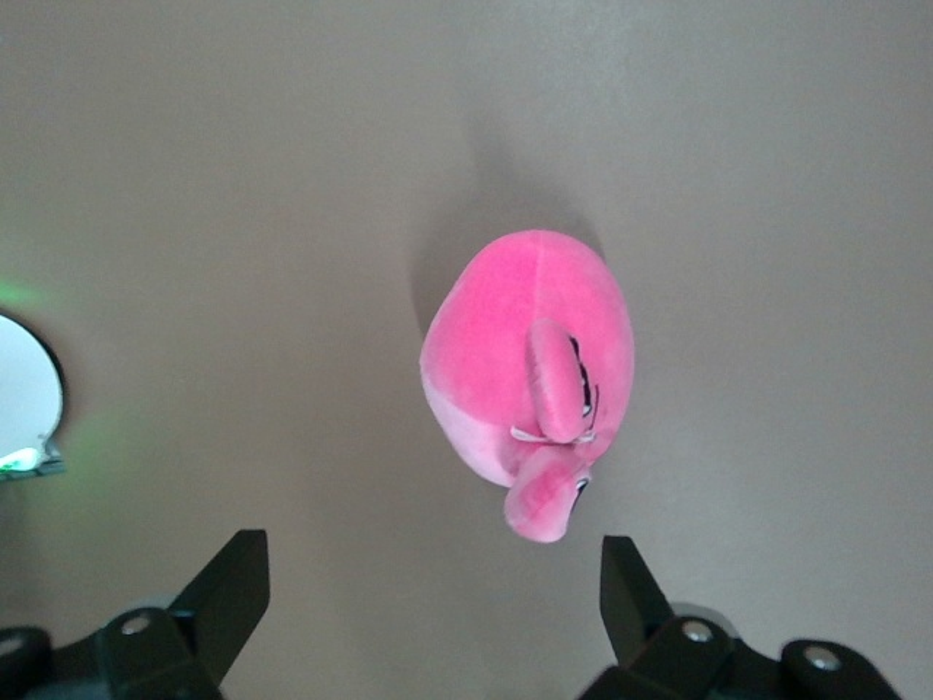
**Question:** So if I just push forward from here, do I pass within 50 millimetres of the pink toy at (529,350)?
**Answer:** No

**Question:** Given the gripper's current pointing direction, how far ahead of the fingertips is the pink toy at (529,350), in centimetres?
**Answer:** 13 centimetres

